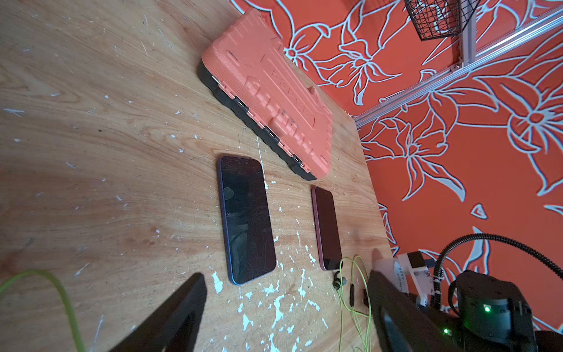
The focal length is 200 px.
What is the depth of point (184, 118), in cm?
24.1
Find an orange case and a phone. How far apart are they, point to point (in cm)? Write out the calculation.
Orange case: pixel (243, 59), depth ≈ 27.3 cm
Phone: pixel (247, 226), depth ≈ 25.4 cm
Difference across the image ≈ 21.2 cm
Depth difference = 27.3 - 25.4 = 1.9 cm
Straight-line distance = sqrt(difference across the image^2 + depth difference^2) = sqrt(21.2^2 + 1.9^2) = 21.3 cm
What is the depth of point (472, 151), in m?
0.626
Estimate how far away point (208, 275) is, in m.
0.204
